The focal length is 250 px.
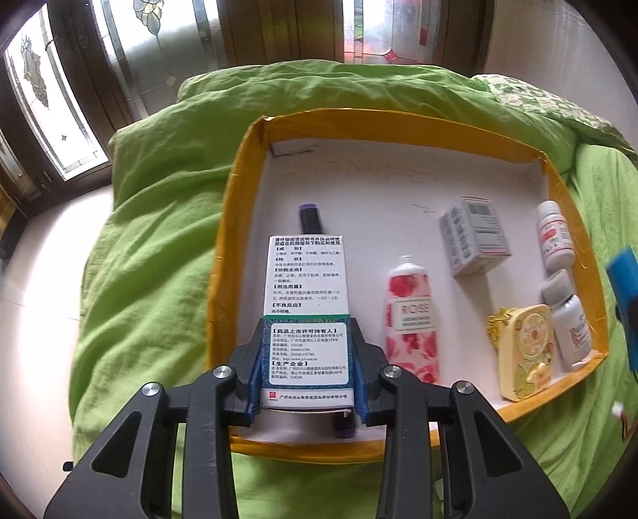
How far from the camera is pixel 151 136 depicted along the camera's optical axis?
18.4 centimetres

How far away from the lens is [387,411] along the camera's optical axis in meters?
0.062

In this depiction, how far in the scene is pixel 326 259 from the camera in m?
0.104

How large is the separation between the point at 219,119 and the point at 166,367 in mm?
211

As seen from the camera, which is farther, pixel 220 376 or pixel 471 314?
pixel 471 314

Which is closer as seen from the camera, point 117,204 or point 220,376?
point 220,376

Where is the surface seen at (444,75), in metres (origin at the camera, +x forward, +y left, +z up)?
(0.267, -0.224, 0.306)

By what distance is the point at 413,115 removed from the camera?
16.9 cm

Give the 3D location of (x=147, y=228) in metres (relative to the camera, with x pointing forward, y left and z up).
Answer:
(0.172, 0.132, 0.028)

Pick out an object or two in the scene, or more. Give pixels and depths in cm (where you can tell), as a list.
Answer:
- white medicine box (305,287): 9.8 cm
- yellow case (526,355)
- small grey carton (474,235): 12.8 cm
- green blanket (151,247): 15.9 cm
- black pen (310,218): 15.9 cm
- yellow-rimmed tray (227,247): 12.8 cm

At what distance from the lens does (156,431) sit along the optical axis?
47mm

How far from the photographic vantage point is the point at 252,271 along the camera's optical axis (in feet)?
0.494

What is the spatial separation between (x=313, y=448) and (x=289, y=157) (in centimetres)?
20.9

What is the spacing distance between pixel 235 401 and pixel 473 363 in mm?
147

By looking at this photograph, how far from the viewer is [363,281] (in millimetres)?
153

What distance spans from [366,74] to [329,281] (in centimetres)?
38.1

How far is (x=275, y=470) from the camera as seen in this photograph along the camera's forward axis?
10.1 cm

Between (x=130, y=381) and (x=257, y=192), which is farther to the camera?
(x=257, y=192)
